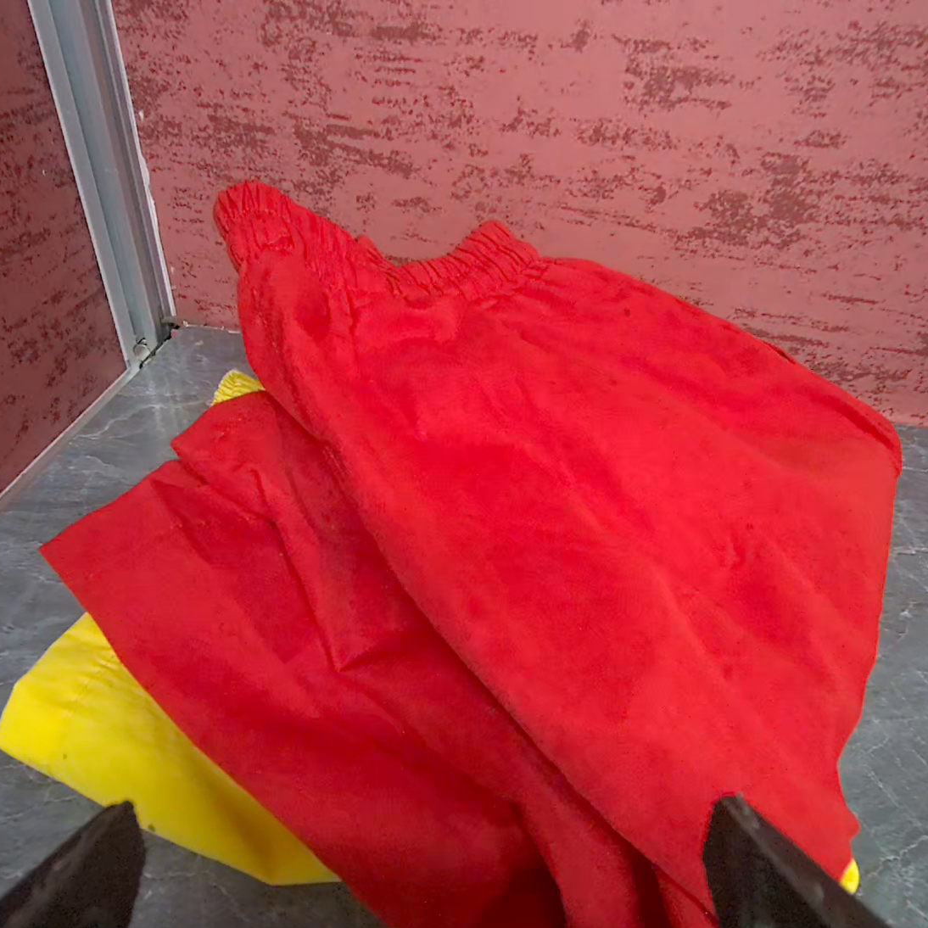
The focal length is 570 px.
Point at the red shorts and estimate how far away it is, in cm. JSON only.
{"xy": [539, 545], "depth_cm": 17.7}
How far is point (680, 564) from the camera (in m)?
0.193
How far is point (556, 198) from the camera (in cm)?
38.2
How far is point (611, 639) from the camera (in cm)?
15.3
